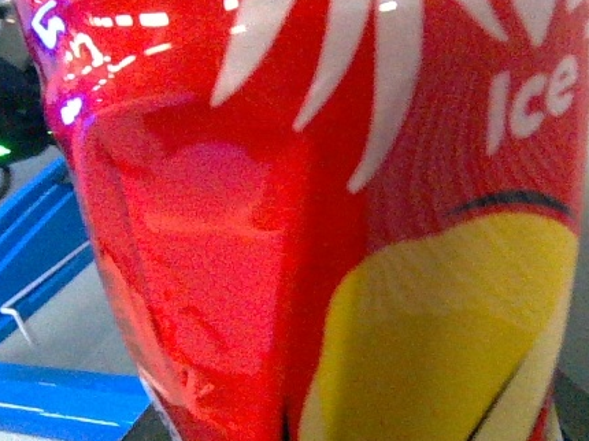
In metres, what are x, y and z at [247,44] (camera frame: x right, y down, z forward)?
(-0.005, -0.018, 0.055)

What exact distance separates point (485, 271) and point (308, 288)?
0.021m

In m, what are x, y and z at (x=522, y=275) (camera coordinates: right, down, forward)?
(0.028, 0.007, 0.065)

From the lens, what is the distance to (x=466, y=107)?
5.9 centimetres

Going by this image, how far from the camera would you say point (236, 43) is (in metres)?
0.055

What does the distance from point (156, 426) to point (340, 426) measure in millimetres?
26

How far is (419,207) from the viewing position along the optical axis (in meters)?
0.060

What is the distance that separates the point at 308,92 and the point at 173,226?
0.020m

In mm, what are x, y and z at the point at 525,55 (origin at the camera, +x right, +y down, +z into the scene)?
(26, -19, 61)

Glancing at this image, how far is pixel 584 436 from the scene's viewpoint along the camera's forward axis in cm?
6.9

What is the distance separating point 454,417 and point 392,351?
0.040 ft

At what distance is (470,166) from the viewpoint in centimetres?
6.1

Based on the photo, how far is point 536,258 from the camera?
0.065m

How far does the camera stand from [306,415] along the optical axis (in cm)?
6.1

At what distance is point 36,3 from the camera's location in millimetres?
63

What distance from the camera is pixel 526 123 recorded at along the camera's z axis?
62 millimetres

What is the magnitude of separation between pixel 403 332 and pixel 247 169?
1.01 inches

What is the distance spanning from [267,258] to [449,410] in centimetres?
2.9
